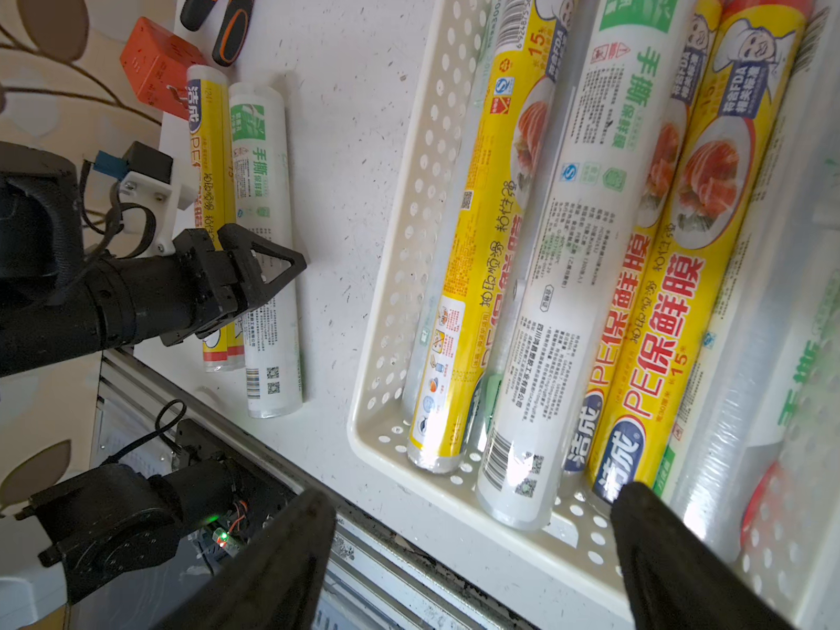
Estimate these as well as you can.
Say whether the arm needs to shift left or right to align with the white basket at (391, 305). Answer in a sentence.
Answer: Compared with the jaws, the white basket at (391, 305) is off to the left.
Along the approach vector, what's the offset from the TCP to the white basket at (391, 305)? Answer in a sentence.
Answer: The remaining forward travel before the fingers are even with the white basket at (391, 305) is 16.3 cm.
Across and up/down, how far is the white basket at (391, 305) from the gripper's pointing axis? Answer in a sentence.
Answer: To line the gripper up with the white basket at (391, 305) in its own frame, it should move 5.1 cm left and 2.1 cm down.
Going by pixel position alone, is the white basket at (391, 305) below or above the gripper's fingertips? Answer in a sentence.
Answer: In the camera image, the white basket at (391, 305) is above the gripper's fingertips.
